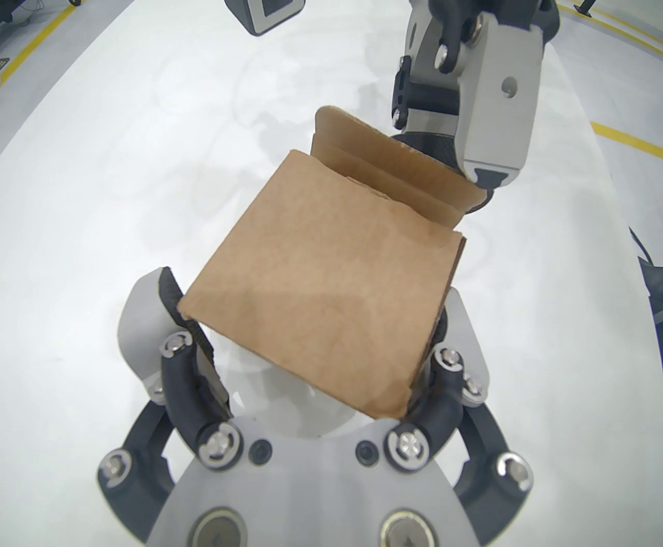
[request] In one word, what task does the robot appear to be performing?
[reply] Packaging
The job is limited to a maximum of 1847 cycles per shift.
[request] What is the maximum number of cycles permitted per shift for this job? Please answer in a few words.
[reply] 1847 cycles
[request] Check whether the surface at <290, 320> lies at a greater depth than the surface at <518, 236>. Answer yes or no.
[reply] no
[request] Compute the depth difference, the surface at <444, 189> minus the surface at <496, 450>. Tell me briefly.
[reply] Just about 26mm.
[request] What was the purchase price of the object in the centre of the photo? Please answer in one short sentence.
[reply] The price cannot be determined from the photo.
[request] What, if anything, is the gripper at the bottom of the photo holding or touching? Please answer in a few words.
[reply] A brown cardboard box
